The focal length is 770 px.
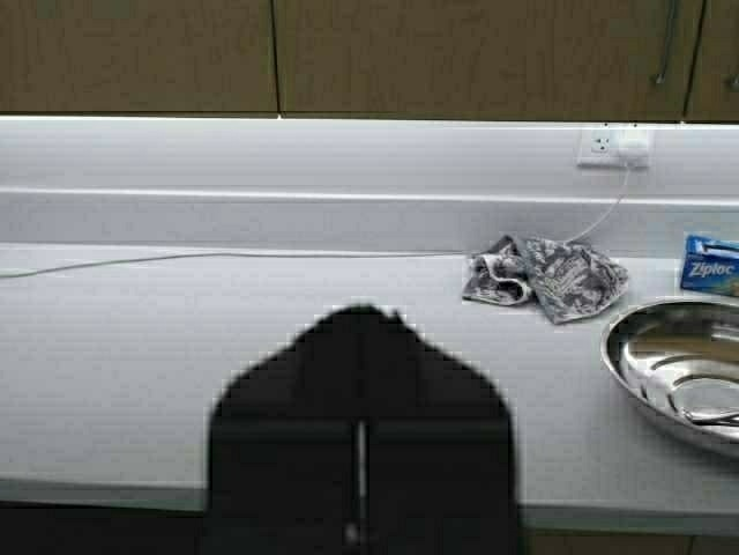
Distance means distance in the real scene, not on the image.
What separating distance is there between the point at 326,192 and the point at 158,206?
26.7 cm

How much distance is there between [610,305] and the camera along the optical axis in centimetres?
107.5

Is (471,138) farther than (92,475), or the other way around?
(471,138)

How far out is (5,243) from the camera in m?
1.278

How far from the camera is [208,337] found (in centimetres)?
100.9

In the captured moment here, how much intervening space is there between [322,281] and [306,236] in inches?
4.22

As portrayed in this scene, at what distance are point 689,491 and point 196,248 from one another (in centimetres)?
82.1

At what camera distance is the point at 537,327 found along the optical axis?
3.356ft

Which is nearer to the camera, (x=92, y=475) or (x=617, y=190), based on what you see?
(x=92, y=475)

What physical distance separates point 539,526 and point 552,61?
0.462m

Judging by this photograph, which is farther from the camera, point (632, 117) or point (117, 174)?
point (117, 174)

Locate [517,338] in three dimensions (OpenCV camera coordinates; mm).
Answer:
(191, 44, 999)

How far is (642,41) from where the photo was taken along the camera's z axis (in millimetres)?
758

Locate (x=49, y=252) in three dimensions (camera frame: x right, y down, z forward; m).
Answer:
(-0.522, -0.085, 1.246)

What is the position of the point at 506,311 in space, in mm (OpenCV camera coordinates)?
(187, 10, 1062)

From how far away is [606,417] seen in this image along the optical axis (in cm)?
84.9

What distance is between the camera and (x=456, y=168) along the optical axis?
3.832 feet

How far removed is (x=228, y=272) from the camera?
117.7cm

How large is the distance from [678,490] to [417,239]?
23.21 inches

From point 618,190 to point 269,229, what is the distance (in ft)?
1.779

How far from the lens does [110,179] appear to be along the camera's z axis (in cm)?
120.7
